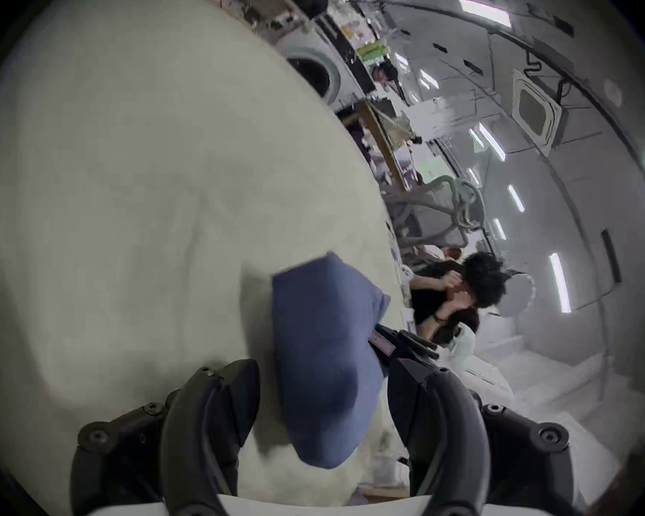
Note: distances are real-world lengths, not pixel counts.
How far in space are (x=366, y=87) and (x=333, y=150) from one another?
89.5cm

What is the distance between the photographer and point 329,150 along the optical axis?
0.45 metres

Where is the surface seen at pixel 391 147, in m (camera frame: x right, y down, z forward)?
(0.529, -0.860, 1.433)

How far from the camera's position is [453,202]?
1037 mm

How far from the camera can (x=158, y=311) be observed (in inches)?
3.00

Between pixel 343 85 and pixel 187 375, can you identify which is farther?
pixel 343 85

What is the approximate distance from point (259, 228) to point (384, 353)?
210 millimetres

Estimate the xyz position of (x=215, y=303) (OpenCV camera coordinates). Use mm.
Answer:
(-61, 26, 107)

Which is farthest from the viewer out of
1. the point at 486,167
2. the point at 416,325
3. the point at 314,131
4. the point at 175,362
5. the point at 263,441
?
the point at 486,167

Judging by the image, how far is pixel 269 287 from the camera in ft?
0.50

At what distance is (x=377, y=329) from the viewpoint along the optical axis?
0.27m

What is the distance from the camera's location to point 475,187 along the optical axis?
995mm

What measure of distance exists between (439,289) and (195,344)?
834 mm

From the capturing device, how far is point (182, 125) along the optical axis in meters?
0.12

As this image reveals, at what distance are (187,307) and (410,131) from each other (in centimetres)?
169.8

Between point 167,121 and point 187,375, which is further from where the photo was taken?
point 167,121

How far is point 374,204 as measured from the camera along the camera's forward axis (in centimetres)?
74.6

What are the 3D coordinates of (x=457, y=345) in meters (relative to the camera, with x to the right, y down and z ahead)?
(0.162, 0.103, 0.203)

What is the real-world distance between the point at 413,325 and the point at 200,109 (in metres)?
0.81

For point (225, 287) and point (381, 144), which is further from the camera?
point (381, 144)

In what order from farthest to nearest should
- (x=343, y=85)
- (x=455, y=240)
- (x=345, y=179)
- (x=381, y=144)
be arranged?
(x=381, y=144) > (x=455, y=240) > (x=343, y=85) > (x=345, y=179)

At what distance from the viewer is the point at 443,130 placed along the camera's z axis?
5.25 m

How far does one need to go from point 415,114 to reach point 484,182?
12.182ft
